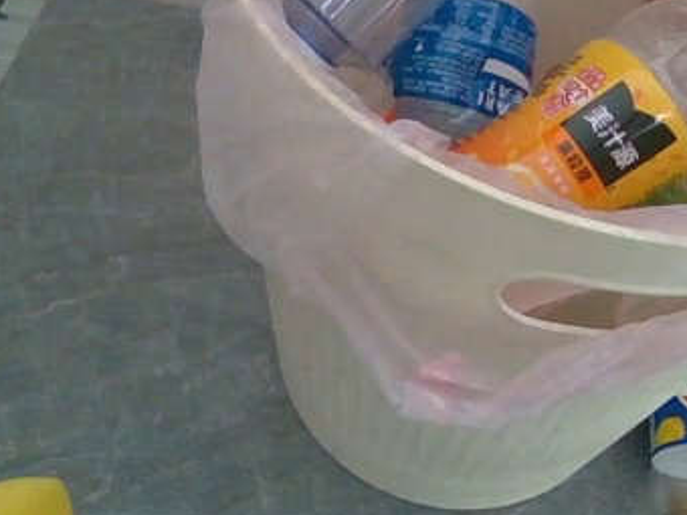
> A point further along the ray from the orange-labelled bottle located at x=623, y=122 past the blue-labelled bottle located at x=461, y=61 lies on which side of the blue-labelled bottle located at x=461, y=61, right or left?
Left
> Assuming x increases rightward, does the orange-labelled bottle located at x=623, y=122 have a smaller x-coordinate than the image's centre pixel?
No
